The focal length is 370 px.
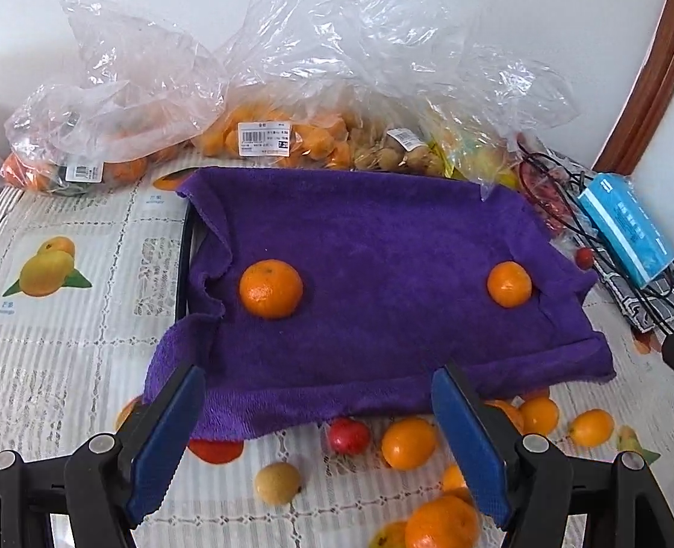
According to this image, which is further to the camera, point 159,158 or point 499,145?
point 159,158

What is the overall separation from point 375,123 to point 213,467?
350 millimetres

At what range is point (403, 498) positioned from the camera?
19.6 centimetres

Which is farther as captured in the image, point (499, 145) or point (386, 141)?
point (386, 141)

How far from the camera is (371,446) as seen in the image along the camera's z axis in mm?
216

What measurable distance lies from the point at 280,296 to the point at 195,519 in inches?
5.89

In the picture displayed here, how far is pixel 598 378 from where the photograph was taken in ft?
0.910

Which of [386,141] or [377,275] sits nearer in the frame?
[377,275]

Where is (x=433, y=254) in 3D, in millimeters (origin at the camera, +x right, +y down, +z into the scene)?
(89, -18, 332)

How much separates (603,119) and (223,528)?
0.792 metres

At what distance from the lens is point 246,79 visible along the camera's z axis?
23.4 cm

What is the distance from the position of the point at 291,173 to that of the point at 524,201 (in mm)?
248

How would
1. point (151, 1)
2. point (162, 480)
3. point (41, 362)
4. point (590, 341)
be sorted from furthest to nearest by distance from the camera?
point (151, 1) → point (590, 341) → point (41, 362) → point (162, 480)

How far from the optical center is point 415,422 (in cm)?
20.5

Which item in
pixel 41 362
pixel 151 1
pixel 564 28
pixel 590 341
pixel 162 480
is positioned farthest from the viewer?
pixel 564 28

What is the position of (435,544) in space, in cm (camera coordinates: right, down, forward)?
(5.3, 13.9, 14.9)

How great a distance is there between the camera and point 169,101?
0.233 m

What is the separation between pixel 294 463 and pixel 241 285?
0.121 m

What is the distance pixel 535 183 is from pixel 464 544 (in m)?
0.409

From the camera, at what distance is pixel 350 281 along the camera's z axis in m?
0.291

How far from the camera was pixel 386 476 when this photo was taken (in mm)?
204

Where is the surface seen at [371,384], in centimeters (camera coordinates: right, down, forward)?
(2.0, 6.3, 20.4)

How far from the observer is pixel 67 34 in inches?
11.30
